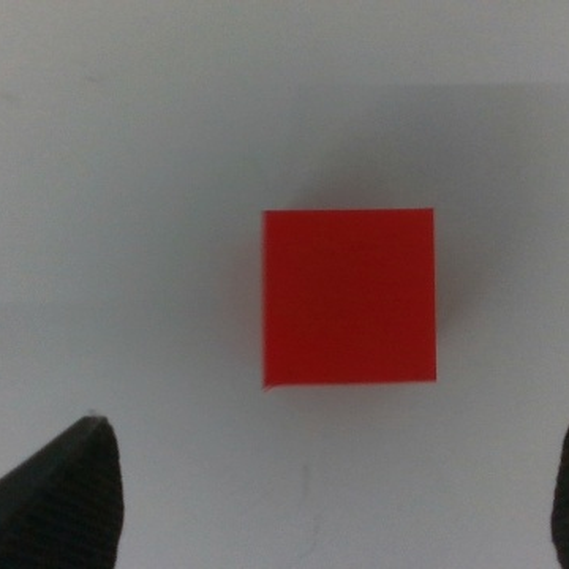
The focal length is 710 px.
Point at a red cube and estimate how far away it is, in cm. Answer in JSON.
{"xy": [350, 258], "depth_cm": 21.0}
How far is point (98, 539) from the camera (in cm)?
10.7
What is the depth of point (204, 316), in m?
0.255
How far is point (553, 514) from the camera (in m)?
0.120
